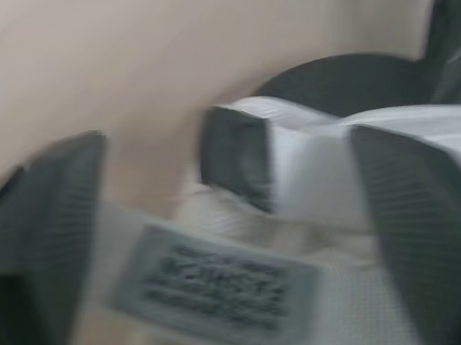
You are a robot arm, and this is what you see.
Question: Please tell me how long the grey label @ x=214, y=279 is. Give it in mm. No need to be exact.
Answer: 39 millimeters

